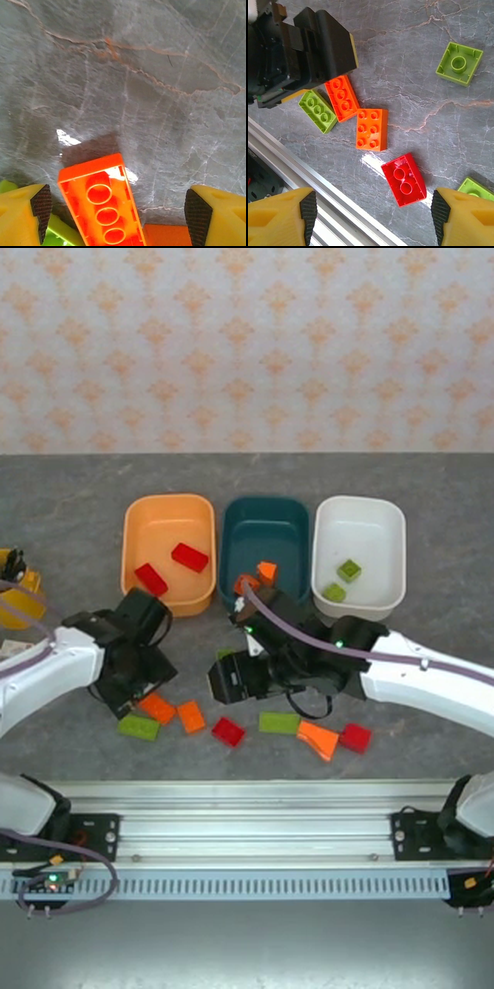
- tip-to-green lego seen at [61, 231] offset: left: 3.0 centimetres, then down: 3.2 centimetres, then forward: 0.5 centimetres
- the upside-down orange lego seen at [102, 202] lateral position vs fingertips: left: 0.8 centimetres
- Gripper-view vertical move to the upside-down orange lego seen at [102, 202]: down
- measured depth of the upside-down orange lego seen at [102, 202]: 10.6 centimetres
